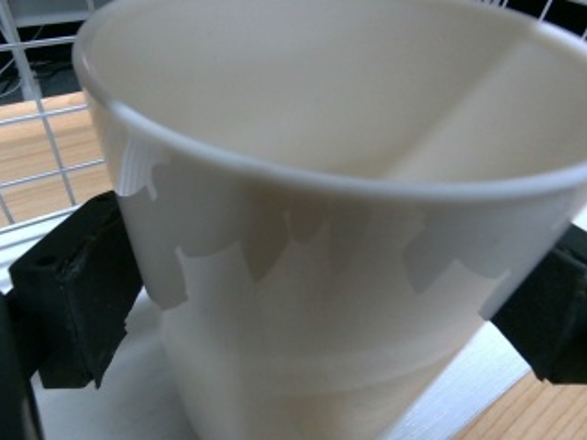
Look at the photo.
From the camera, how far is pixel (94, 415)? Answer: 11.1 cm
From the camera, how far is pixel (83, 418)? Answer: 10.9 cm
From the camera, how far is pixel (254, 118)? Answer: 10.9 cm
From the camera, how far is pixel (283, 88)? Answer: 11.1 cm
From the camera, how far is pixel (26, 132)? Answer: 23.5 cm
